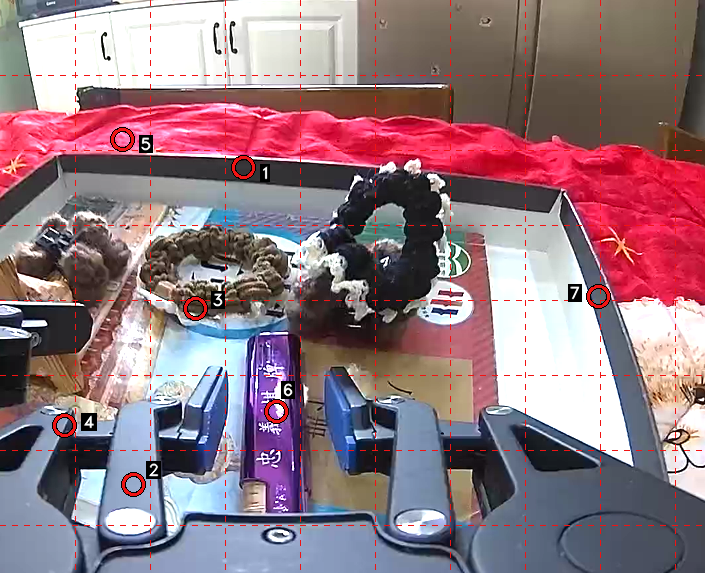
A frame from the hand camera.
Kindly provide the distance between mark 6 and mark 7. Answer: 14.1 cm.
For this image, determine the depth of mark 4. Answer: 7.5 cm.
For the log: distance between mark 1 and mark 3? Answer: 10.8 cm.
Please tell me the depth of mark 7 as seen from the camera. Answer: 19.6 cm.
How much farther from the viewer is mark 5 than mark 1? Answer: 11.0 cm.
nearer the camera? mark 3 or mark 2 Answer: Mark 2.
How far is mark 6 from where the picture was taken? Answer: 16.5 cm.
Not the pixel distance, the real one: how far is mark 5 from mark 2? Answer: 39.4 cm.
